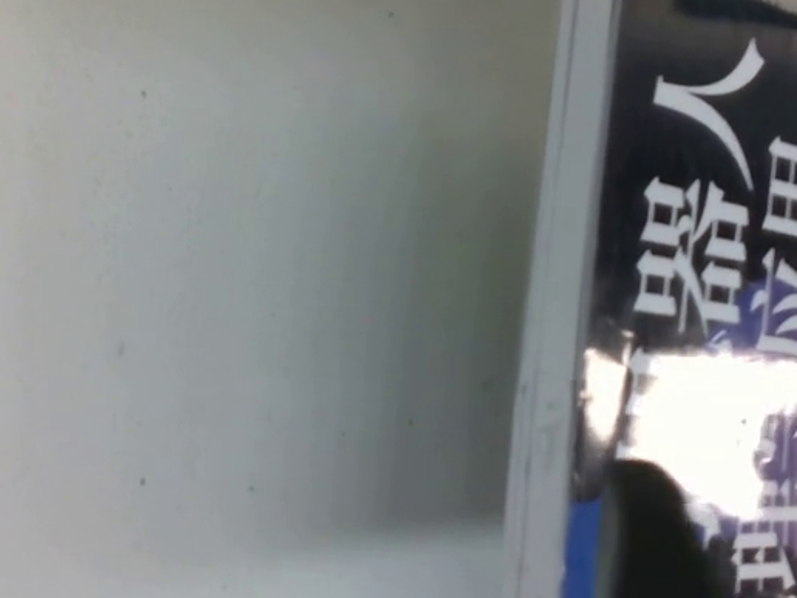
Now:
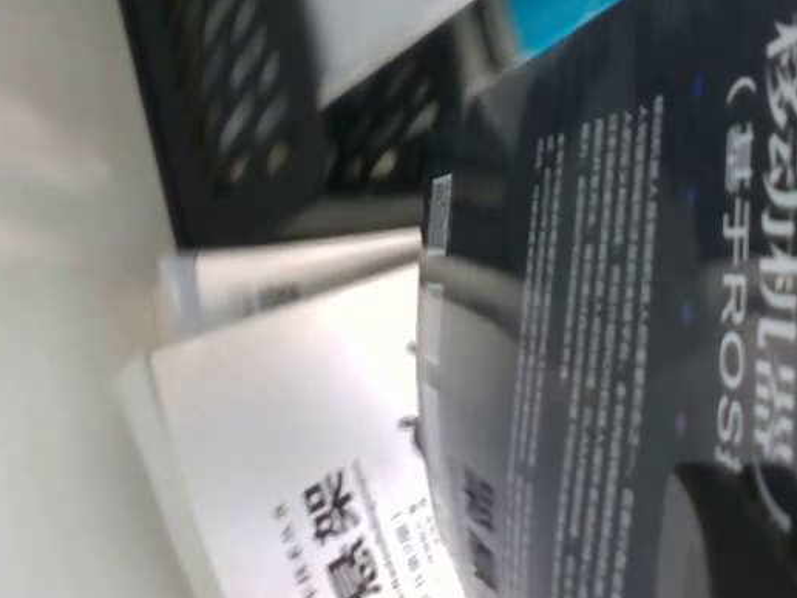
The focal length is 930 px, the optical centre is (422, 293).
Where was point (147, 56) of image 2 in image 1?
out of view
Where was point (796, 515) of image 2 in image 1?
on the gripper
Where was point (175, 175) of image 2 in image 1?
out of view
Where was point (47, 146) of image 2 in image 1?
out of view
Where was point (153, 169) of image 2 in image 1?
out of view
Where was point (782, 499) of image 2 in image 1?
on the gripper
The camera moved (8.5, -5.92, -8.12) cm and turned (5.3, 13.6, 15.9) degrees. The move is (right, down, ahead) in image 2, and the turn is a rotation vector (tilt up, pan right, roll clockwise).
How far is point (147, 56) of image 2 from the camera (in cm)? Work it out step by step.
In image 1: out of view, so can't triangulate
Estimated depth: about 38.1 cm
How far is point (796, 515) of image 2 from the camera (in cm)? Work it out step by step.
In image 1: it moves with the camera, so can't triangulate
Estimated depth: about 9.9 cm
